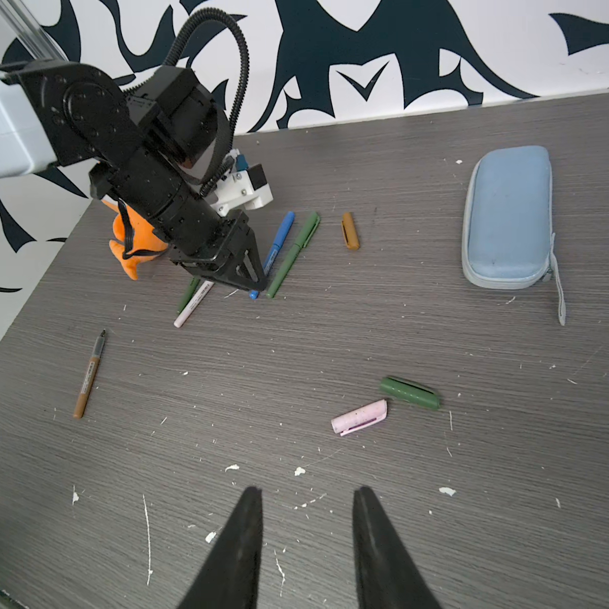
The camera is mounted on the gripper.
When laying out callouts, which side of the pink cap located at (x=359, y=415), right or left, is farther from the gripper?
Right.
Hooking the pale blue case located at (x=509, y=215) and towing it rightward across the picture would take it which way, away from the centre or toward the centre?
Away from the centre.
